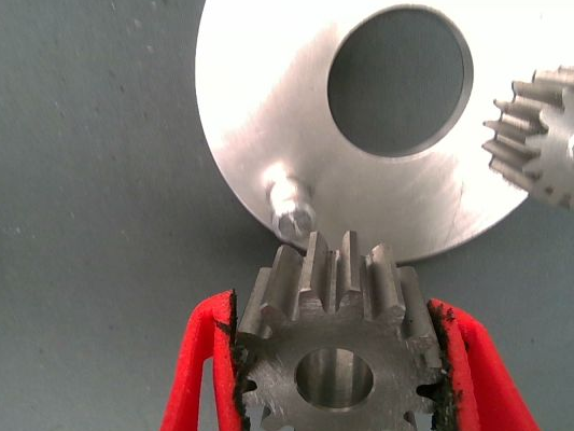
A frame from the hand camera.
Roughly how much farther back than the smaller gear located at (333,374) is point (56,12)? (in cm) around 4.3 cm
Roughly how much farther back than point (294,272) is point (327,153)? (in cm) around 6.0 cm
Does the bare peg located at (291,204) sit beyond the 20 cm mark from the camera? True or false? false
What's the distance from my viewpoint to the round silver plate located at (270,85)? (in cm) around 14.0 cm
